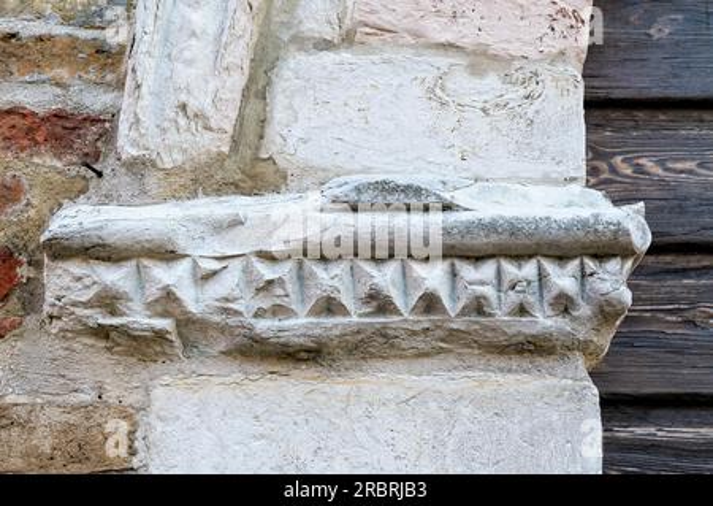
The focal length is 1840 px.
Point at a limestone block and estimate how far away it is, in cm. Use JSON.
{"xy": [347, 295], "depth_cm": 162.4}
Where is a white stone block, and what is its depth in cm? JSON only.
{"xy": [376, 422], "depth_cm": 162.3}
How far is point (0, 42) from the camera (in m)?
1.796
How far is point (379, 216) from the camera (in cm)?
162.9
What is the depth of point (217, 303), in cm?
161.9
